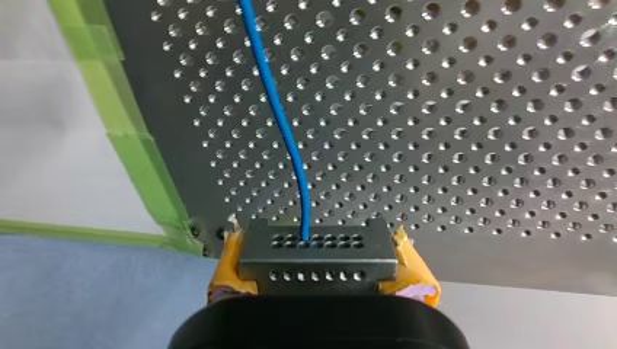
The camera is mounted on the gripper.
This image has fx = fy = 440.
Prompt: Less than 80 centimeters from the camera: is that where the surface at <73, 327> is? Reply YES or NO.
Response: YES

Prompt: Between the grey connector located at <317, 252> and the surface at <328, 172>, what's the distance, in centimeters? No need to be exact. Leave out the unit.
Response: 22

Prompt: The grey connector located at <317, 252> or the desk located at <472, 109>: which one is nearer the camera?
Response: grey connector

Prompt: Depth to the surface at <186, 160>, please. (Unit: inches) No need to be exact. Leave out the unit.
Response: 14

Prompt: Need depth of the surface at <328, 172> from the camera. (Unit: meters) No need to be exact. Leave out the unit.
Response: 0.34

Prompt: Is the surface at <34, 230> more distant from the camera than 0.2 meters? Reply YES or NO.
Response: YES

